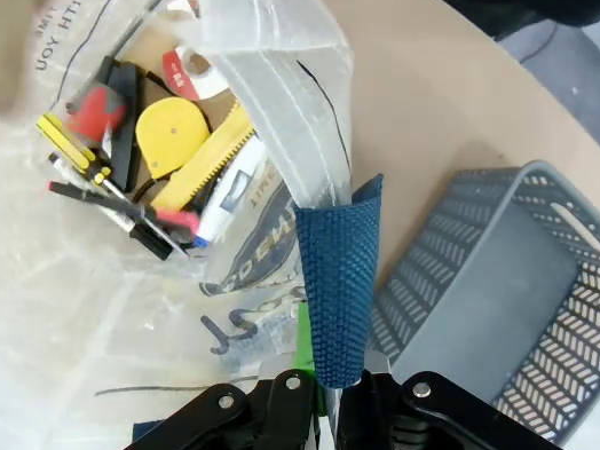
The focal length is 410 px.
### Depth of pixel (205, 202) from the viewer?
~335 mm

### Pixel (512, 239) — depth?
~394 mm

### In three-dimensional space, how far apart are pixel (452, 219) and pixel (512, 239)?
~119 mm

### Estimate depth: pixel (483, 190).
~300 mm

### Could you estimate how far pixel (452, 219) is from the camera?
~327 mm

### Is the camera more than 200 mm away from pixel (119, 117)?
yes

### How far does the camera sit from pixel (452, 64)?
~361 mm

